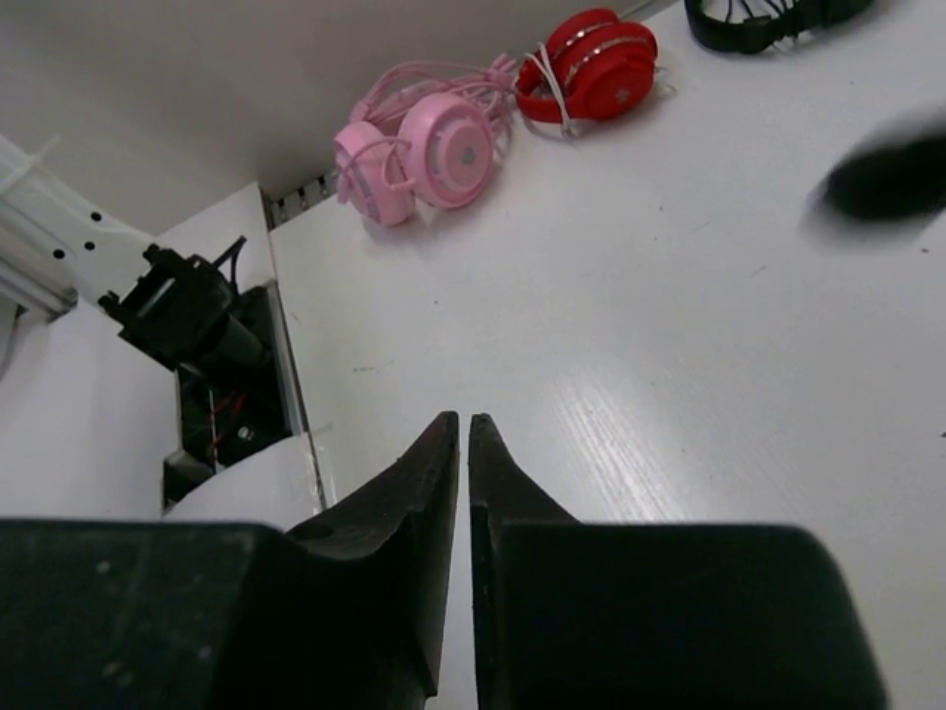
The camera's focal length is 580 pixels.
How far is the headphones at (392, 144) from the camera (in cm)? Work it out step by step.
Actual size ≈ 15.3 cm
Edge pixels: (336, 149), (497, 136)
Size in pixels = sqrt((497 - 336)^2 + (149 - 136)^2) = 162 px
Distance from the camera = focal length * actual size / size in pixels = 580 * 15.3 / 162 = 54.8 cm
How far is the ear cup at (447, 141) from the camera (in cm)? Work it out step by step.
Actual size ≈ 10.1 cm
Edge pixels: (447, 93), (447, 207)
Size in pixels = 207 - 93 = 114 px
Distance from the camera = focal length * actual size / size in pixels = 580 * 10.1 / 114 = 51.4 cm
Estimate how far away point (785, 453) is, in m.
0.362
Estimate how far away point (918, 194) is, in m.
0.427
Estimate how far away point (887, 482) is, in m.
0.334
